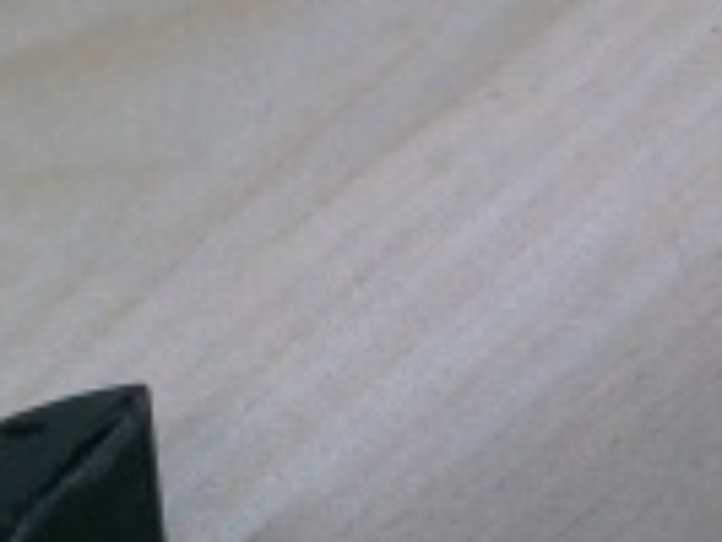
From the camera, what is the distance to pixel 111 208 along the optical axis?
131 millimetres

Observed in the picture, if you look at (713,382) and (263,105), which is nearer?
(713,382)

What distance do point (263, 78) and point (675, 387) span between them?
0.194 ft

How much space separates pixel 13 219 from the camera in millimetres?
132

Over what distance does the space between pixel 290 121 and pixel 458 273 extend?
0.090 feet

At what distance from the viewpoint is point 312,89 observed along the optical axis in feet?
0.448

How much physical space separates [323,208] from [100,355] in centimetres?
2.7

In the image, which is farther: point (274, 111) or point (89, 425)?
point (274, 111)

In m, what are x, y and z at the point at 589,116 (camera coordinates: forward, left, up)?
(0.129, -0.025, 0.017)

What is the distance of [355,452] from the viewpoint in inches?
4.39

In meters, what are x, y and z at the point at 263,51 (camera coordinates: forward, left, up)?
(0.140, 0.010, 0.025)

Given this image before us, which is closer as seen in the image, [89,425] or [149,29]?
[89,425]

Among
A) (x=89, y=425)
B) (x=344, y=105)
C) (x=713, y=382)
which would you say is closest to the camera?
(x=89, y=425)

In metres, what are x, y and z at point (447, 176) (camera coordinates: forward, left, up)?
(0.127, -0.010, 0.010)

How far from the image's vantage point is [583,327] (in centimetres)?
11.5

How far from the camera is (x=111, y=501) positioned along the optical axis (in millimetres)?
82

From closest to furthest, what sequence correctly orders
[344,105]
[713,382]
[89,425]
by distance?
[89,425] → [713,382] → [344,105]

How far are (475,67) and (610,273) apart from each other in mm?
31

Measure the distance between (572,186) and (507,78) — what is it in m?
0.017

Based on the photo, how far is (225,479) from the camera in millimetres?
112

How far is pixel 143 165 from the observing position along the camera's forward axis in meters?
0.134

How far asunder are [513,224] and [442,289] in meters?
0.011

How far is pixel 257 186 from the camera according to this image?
130mm
